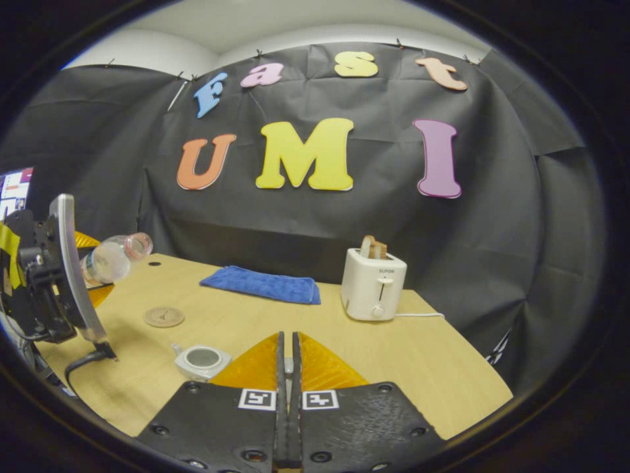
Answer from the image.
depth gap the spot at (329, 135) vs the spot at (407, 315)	17.7 cm
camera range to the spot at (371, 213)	63.8 cm
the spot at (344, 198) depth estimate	66.2 cm
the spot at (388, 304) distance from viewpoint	44.1 cm
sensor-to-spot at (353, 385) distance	7.2 cm
